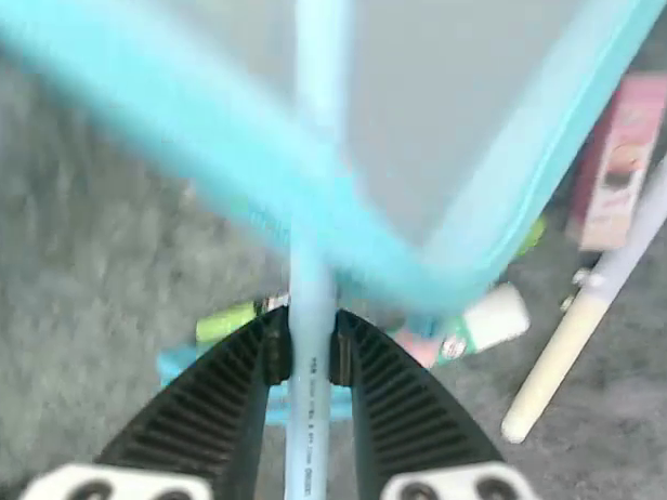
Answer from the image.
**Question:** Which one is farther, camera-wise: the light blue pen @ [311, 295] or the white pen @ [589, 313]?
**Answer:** the white pen

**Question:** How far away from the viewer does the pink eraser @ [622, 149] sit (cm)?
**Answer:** approx. 17.2 centimetres

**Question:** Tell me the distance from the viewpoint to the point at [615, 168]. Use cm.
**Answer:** approx. 17.5 centimetres

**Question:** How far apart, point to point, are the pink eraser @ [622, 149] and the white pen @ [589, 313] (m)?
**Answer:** approx. 0.067 metres

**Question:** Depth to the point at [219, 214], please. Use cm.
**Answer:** approx. 19.3 centimetres

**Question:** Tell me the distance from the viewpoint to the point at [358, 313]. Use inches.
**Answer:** approx. 8.0 inches

